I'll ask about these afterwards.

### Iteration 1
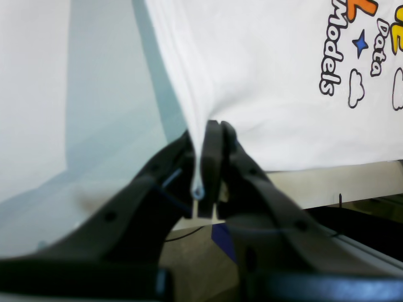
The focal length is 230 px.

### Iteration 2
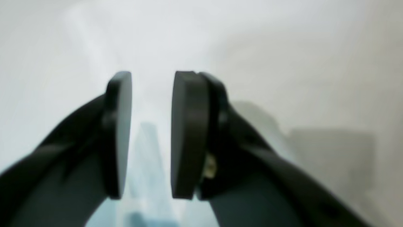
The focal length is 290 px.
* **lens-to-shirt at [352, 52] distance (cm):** 19.4
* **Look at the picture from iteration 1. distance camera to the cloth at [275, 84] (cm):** 19.6
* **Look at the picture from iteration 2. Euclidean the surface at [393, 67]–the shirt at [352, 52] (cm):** 2.5
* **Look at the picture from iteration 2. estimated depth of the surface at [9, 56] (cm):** 18.7
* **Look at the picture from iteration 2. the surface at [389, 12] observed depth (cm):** 19.5
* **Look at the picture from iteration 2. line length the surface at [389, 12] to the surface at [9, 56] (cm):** 24.8
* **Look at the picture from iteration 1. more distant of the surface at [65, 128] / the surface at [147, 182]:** surface at [65, 128]
